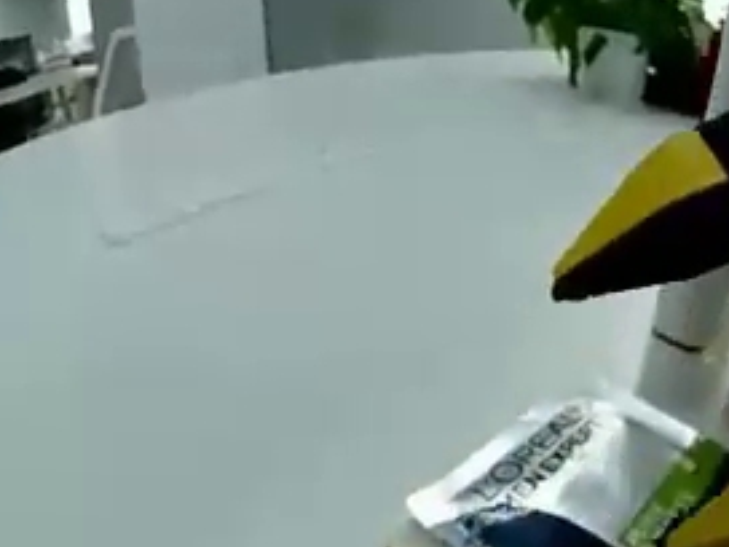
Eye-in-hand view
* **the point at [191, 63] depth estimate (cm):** 266.7
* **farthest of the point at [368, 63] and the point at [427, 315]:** point at [368, 63]
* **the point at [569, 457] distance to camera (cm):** 20.3
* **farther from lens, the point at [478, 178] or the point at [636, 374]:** point at [478, 178]
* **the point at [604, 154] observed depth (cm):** 58.9
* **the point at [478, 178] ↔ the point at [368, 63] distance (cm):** 83.3
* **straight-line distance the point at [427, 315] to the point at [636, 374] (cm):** 11.3
